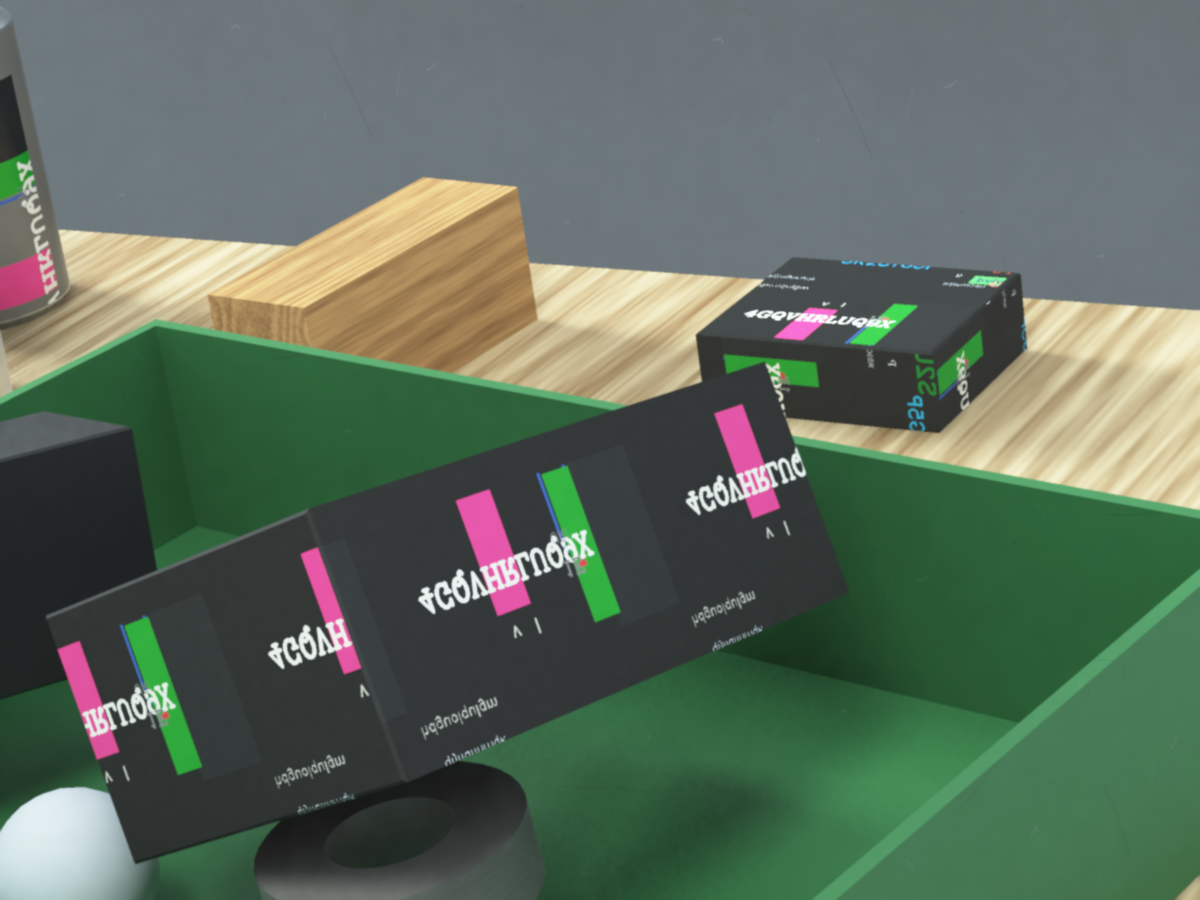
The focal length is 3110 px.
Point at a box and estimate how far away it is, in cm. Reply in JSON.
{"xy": [443, 612], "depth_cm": 69.1}
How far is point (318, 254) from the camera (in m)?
1.116
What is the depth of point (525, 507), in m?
0.718
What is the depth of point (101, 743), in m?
0.735
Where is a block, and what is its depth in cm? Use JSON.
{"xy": [397, 280], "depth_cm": 110.6}
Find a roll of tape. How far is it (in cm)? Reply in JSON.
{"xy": [417, 821], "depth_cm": 75.2}
